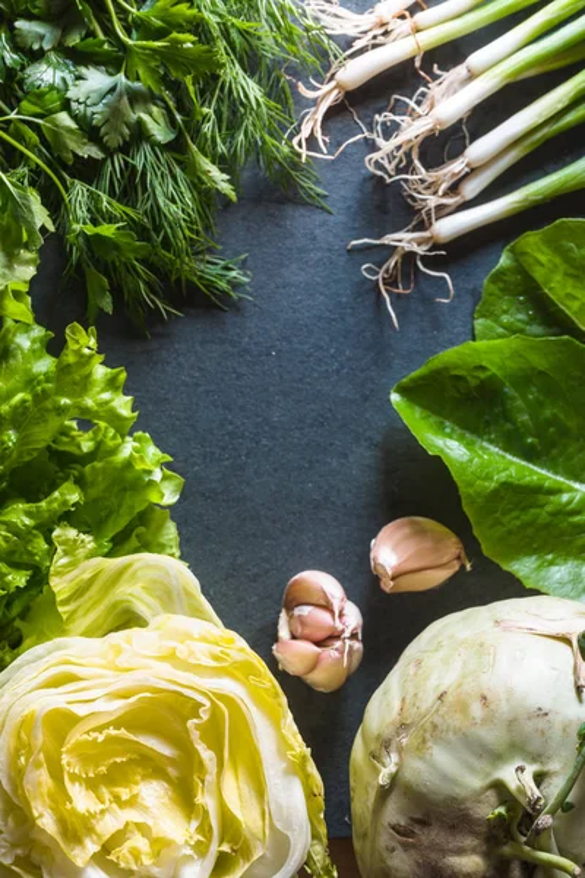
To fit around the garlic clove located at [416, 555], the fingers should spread 26 mm.
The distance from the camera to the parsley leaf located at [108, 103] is 512 mm.
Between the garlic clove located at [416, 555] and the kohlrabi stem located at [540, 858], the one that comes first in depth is the kohlrabi stem.
